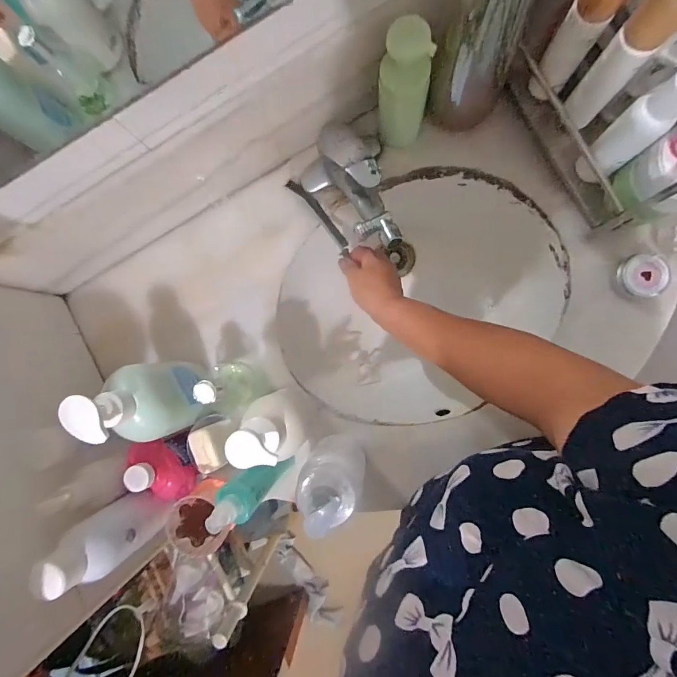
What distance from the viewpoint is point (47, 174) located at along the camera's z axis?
381mm

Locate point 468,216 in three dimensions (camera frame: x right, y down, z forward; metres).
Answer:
(0.218, -0.204, 0.631)

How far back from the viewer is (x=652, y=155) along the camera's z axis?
0.39 meters

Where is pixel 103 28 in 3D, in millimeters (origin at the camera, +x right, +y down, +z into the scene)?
(-354, -466, 567)

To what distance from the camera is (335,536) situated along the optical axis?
143.8 centimetres

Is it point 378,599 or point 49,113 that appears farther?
point 49,113

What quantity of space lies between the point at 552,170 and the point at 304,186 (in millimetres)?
336

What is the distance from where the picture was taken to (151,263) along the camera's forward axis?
587 mm

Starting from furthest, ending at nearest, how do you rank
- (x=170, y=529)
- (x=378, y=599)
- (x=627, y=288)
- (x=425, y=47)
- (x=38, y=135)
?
(x=38, y=135), (x=627, y=288), (x=170, y=529), (x=425, y=47), (x=378, y=599)

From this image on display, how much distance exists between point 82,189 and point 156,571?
0.93 m

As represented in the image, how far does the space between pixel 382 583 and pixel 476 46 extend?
540 mm

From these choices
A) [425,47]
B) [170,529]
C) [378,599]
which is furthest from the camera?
[170,529]

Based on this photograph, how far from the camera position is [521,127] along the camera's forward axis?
50.0cm

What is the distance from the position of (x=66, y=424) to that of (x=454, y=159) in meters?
0.57

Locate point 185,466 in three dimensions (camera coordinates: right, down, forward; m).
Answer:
(-0.189, 0.158, 0.466)

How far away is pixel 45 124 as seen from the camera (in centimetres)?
52.4

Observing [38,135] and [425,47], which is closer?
[425,47]

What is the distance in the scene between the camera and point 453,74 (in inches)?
17.52

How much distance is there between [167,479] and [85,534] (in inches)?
3.82

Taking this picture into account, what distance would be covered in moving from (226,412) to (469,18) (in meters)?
0.52

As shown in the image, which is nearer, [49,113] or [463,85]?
[463,85]

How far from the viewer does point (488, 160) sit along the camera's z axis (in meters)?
0.54

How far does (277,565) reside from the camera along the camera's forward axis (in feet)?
4.26
